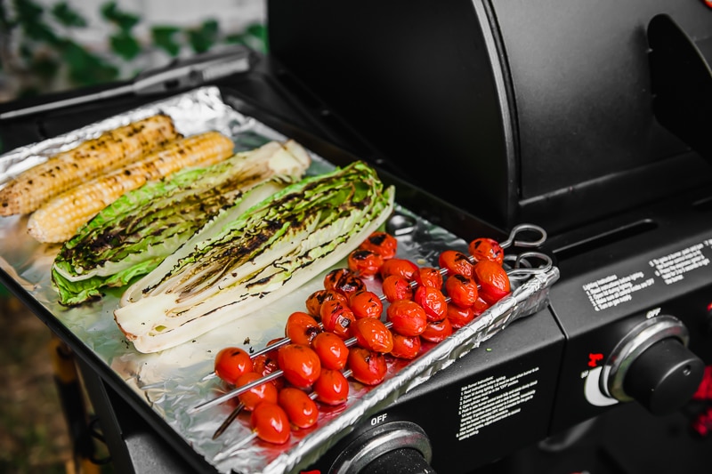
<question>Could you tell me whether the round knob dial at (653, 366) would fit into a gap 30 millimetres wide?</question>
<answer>Nope</answer>
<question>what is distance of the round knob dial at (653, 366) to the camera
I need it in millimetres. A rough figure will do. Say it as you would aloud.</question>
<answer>Seven hundred eighty-five millimetres</answer>
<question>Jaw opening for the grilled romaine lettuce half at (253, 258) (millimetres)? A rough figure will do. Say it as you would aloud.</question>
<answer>Seventy-four millimetres</answer>
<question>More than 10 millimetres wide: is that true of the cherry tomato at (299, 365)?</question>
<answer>Yep</answer>
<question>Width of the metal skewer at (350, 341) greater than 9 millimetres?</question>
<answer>Yep</answer>
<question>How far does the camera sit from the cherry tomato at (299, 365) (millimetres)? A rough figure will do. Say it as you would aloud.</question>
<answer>Six hundred eighty-two millimetres</answer>
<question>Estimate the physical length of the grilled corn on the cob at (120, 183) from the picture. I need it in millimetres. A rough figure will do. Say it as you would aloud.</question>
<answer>One hundred eighty-eight millimetres</answer>
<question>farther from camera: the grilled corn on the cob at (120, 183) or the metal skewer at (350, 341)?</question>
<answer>The grilled corn on the cob</answer>
